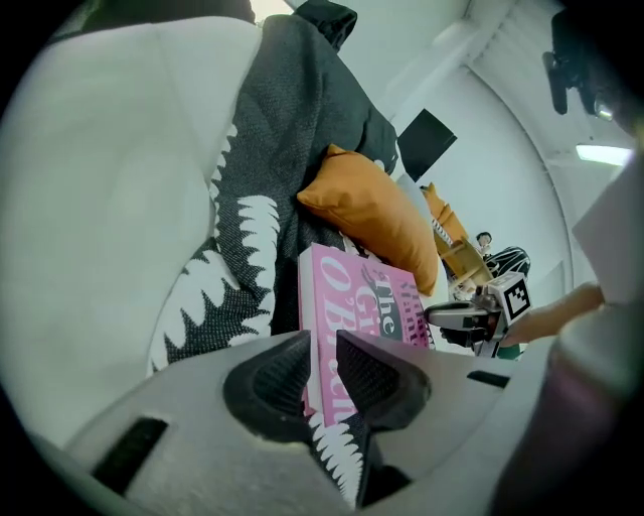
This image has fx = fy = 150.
* **the surface at (432,139) distance from lens:** 96.3 centimetres
* **viewer distance to the book at (352,302):** 12.8 centimetres
* **the surface at (434,139) range from camera:** 95.4 centimetres
